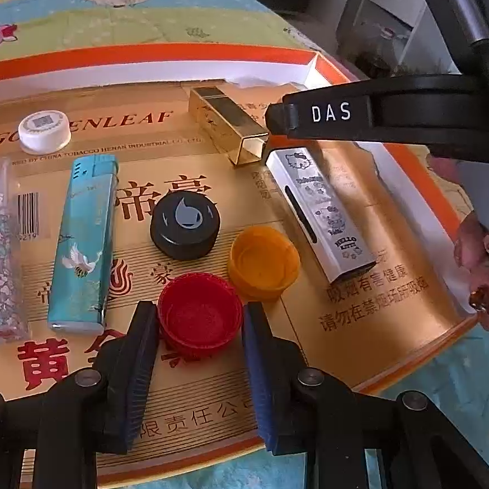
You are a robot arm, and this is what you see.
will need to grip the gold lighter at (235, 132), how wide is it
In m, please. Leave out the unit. 0.025
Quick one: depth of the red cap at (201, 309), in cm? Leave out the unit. 12.9
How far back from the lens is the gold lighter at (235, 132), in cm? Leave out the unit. 17.8
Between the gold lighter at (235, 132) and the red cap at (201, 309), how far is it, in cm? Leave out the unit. 9.6
